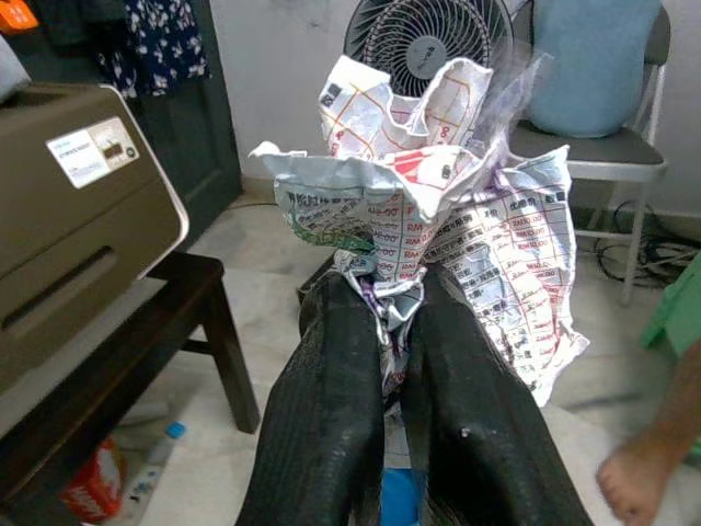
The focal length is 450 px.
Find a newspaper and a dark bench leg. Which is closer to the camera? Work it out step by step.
Newspaper: pixel (414, 186), depth ≈ 6.9 cm
Dark bench leg: pixel (225, 347), depth ≈ 78.0 cm
Compare the depths: 6.9 < 78.0
Closer: newspaper
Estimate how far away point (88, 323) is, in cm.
45.7
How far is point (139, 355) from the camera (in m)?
0.545
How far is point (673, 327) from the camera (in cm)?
97.0
